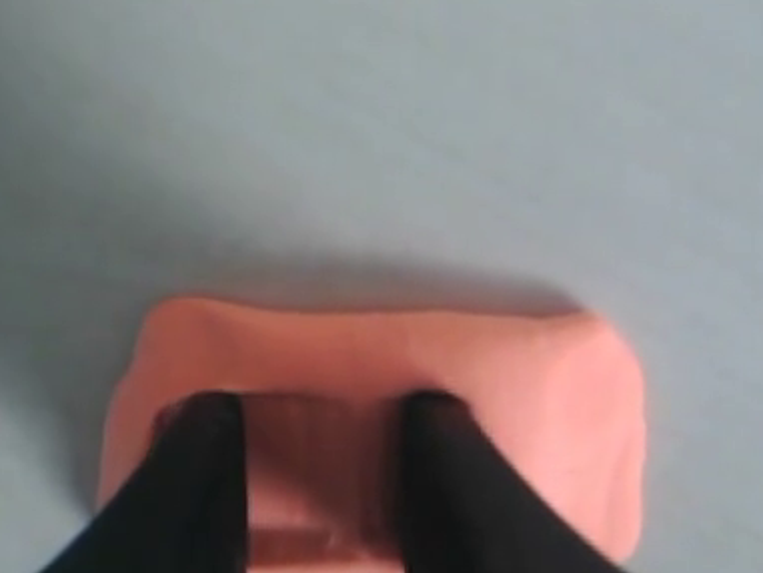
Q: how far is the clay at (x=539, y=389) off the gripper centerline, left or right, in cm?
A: Just about 2.5 centimetres to the right.
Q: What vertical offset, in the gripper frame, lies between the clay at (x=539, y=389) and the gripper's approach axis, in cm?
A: It's 1.1 centimetres up.
